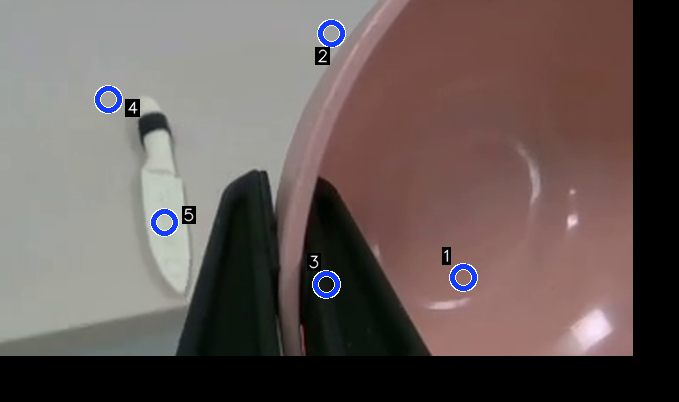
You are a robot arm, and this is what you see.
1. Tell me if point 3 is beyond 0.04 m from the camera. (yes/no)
yes
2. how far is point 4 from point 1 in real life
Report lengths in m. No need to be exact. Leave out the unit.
0.41
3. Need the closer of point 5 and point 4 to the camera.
point 5
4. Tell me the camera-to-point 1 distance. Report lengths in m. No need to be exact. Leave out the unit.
0.17
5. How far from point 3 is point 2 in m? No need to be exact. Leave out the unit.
0.64
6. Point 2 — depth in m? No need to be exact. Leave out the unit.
0.71
